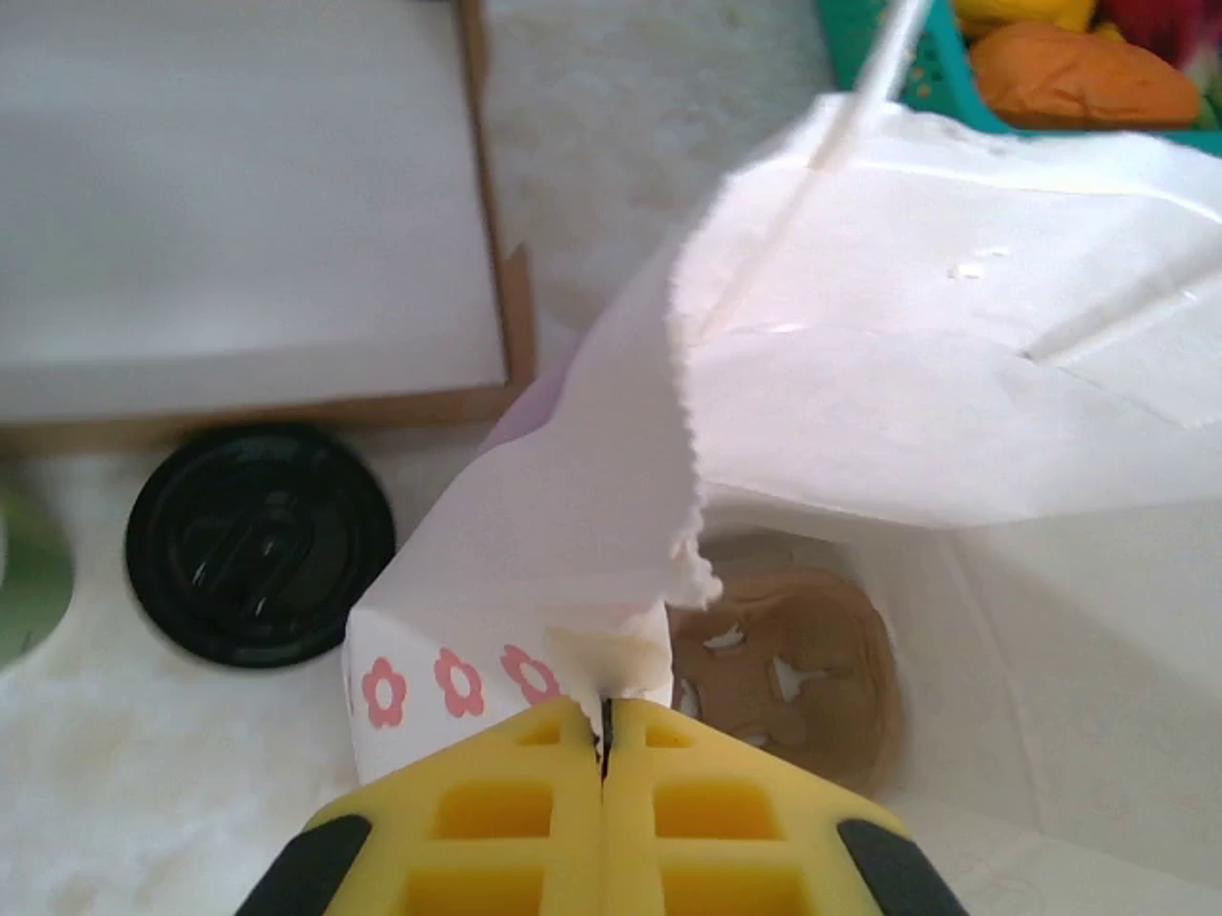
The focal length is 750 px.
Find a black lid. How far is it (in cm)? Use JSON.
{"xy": [260, 529], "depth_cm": 27.9}
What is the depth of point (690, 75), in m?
0.408
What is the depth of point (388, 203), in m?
0.328
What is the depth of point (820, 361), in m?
0.168
